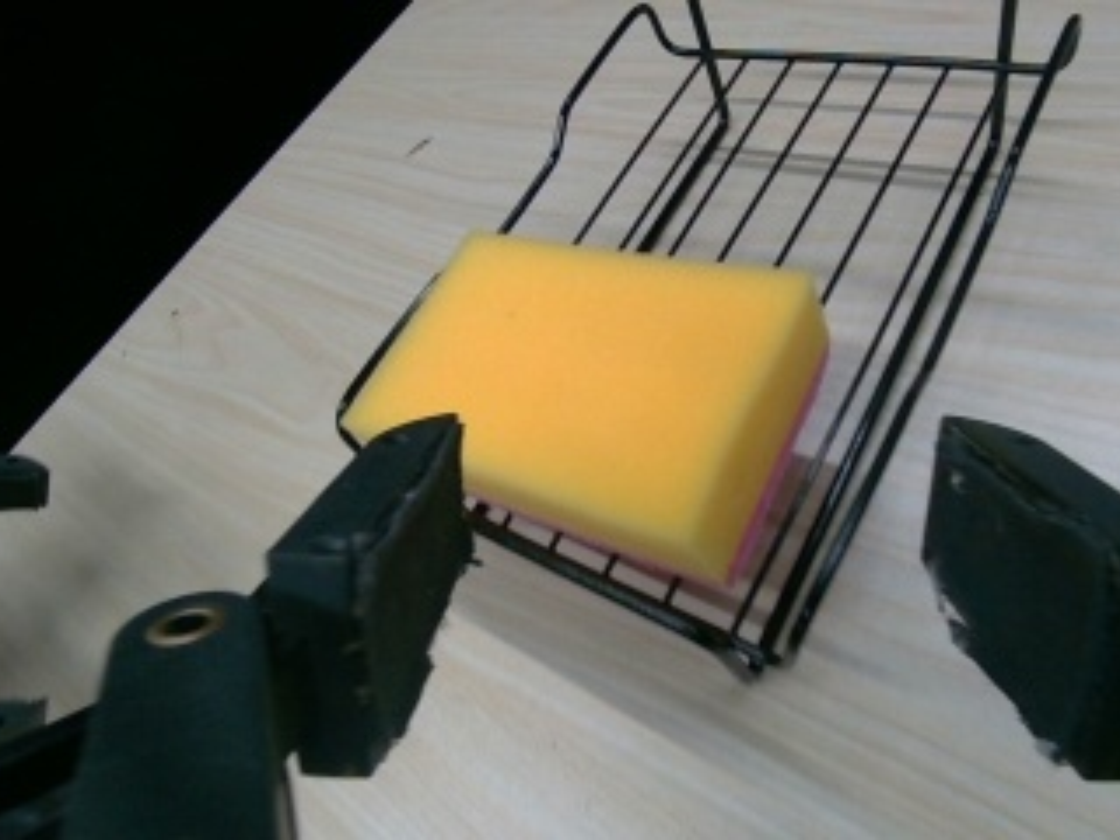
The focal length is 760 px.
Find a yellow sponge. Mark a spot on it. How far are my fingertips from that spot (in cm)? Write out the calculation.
Where the fingertips would meet: pixel (688, 463), depth: about 11.2 cm
Yellow sponge: pixel (621, 365), depth: about 18.3 cm
Ahead = object depth - fingertip depth = 18.3 - 11.2 = 7.1 cm
Right of the fingertips: about -1.1 cm
Down from the fingertips: about -1.9 cm
Distance = sqrt(ahead^2 + right^2 + down^2) = sqrt(7.1^2 + (-1.1)^2 + (-1.9)^2) = 7.4 cm
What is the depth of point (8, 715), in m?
0.220
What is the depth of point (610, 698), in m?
0.208
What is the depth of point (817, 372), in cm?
18.5
